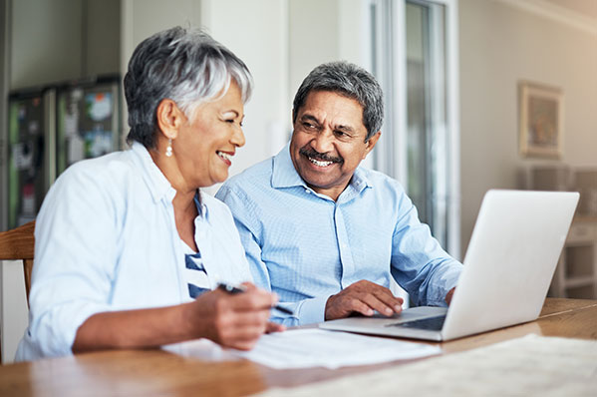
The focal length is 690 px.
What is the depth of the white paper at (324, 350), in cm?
102.3
